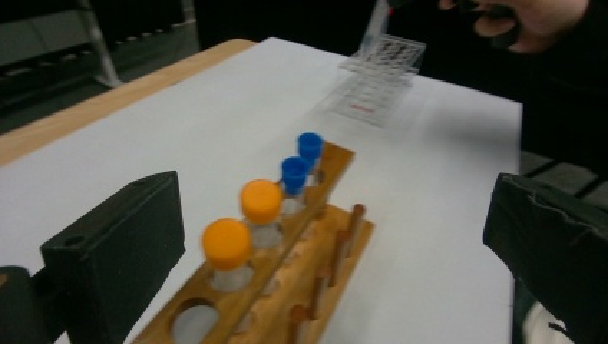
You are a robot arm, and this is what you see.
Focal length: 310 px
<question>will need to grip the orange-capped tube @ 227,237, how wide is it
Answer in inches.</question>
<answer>0.7 in or so.</answer>
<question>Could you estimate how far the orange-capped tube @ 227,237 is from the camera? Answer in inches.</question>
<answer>It's 5.2 in away.</answer>
